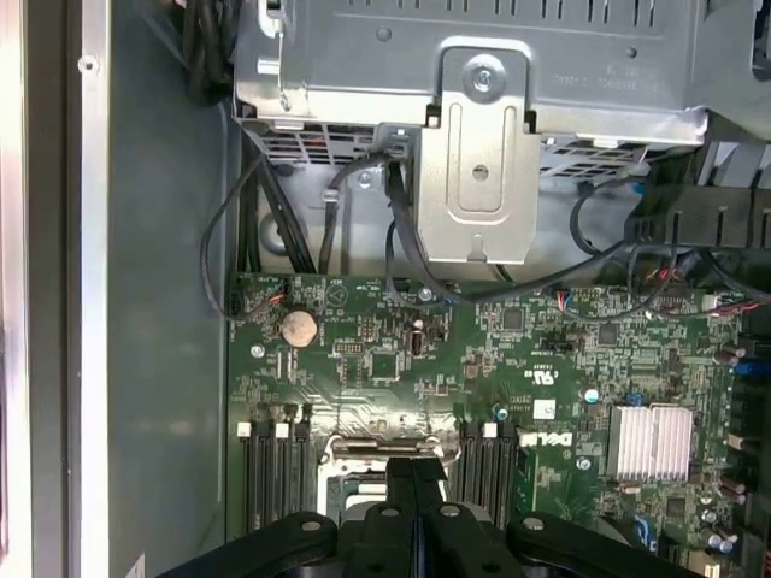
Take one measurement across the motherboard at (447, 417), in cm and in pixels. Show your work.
Physical size: about 30.4 cm
Edges: (227, 402), (726, 438)
Apparent size = sqrt((726 - 227)^2 + (438 - 402)^2) = 500 px
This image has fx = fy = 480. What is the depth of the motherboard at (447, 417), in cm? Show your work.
Distance from the camera = focal length * physical size / apparent size = 480 * 30.4 / 500 = 29.2 cm
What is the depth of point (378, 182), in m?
0.282
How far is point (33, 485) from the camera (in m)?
0.121
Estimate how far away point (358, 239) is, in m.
0.286
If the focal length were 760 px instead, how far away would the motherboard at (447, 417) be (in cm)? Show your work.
Distance from the camera = focal length * physical size / apparent size = 760 * 30.4 / 500 = 46.2 cm
